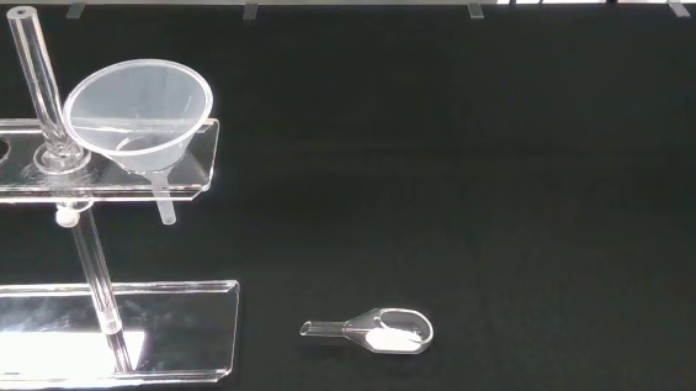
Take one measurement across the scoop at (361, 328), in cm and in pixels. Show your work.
True span ≈ 10.5 cm
Opposite edges: (303, 324), (432, 334)
Apparent span = √((432 - 303)² + (334 - 324)²) = 129 px
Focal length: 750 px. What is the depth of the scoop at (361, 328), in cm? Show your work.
Depth = focal length × true span / apparent span = 750 × 10.5 / 129 = 61.0 cm
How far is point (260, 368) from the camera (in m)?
0.59
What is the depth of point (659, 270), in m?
0.68
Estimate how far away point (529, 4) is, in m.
1.06
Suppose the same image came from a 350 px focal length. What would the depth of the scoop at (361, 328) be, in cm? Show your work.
Depth = focal length × true span / apparent span = 350 × 10.5 / 129 = 28.5 cm
